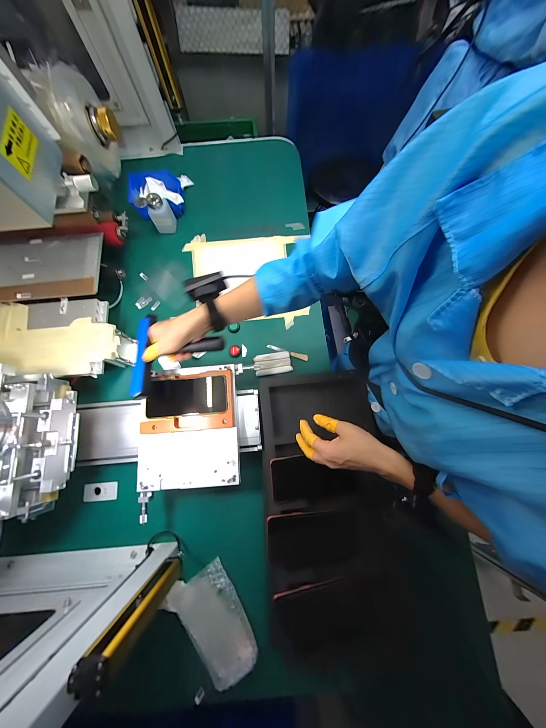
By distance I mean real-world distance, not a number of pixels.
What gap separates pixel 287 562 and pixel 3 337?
2.457ft

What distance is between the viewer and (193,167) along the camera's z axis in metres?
0.766

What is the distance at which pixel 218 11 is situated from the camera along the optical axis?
2.300ft

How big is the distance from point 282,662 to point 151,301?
86.1 cm

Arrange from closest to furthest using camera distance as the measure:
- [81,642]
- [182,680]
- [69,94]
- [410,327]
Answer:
[410,327] < [81,642] < [182,680] < [69,94]

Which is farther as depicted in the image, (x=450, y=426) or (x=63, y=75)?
(x=63, y=75)

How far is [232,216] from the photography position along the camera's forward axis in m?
0.769

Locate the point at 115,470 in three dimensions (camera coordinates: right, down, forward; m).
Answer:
(-0.374, 0.254, 0.570)

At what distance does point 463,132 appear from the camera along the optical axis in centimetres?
17.5

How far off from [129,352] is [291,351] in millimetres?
429

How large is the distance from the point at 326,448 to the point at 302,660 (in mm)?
466

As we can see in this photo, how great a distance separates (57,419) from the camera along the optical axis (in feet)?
1.329

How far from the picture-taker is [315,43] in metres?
0.770

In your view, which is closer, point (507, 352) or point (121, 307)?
point (507, 352)

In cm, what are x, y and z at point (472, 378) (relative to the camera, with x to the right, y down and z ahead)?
(15.9, 1.2, 19.1)

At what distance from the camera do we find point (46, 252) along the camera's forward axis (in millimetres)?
568

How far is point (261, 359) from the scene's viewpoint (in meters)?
0.623

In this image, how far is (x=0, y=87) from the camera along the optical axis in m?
0.375

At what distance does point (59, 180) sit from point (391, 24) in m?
1.231

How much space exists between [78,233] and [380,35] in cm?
123.8

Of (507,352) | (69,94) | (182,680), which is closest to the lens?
(507,352)

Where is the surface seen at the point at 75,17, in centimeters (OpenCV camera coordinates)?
(-43.8, -76.6, 53.1)
